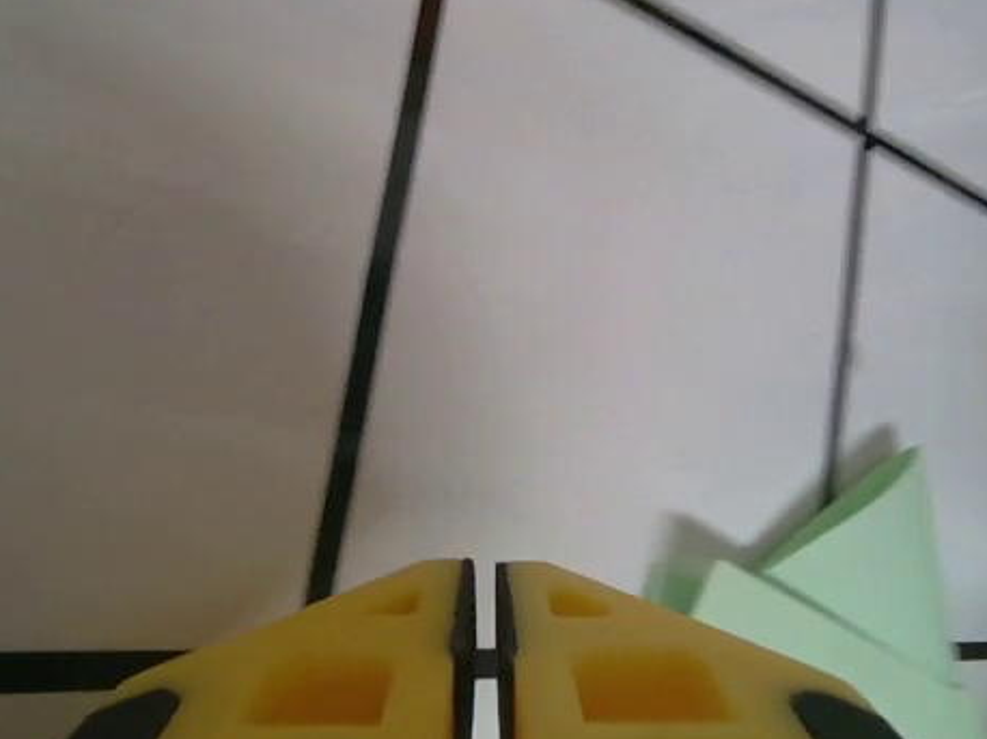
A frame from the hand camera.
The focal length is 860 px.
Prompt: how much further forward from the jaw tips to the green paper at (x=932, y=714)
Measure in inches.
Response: About 2.0 inches.

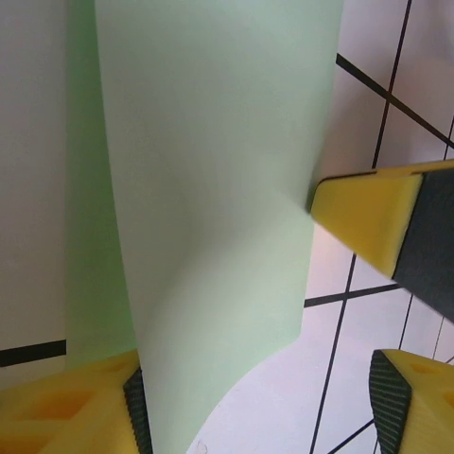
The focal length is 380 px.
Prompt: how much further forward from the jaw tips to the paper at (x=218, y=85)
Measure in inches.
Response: About 1.7 inches.

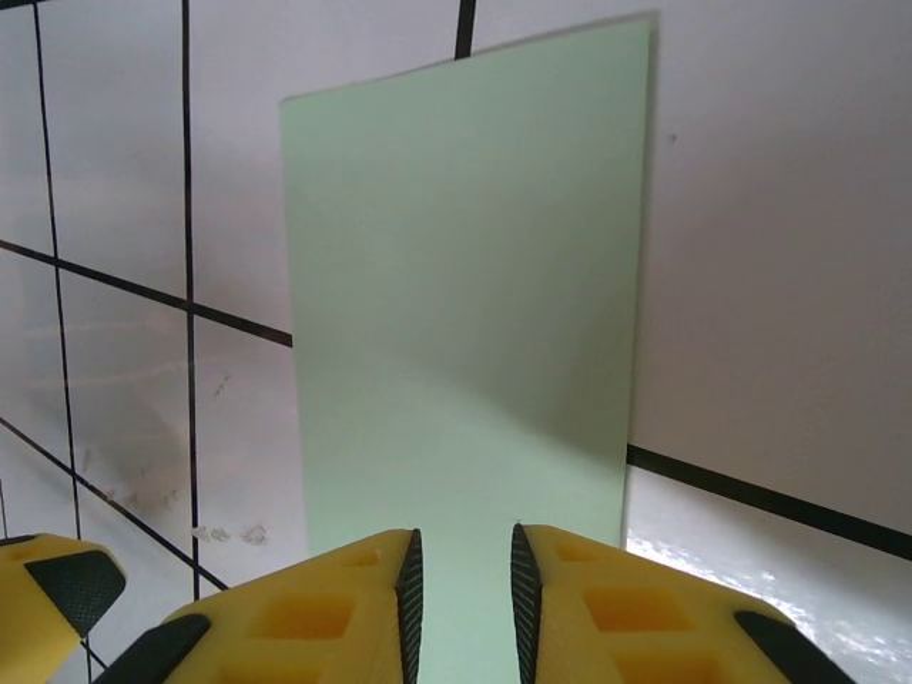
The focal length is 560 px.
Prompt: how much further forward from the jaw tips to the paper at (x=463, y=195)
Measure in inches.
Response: About 2.1 inches.

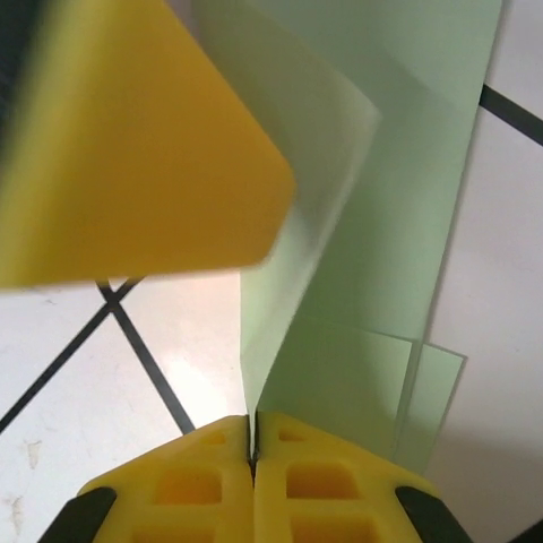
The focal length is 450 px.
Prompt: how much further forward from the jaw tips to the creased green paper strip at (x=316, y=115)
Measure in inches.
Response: About 1.9 inches.

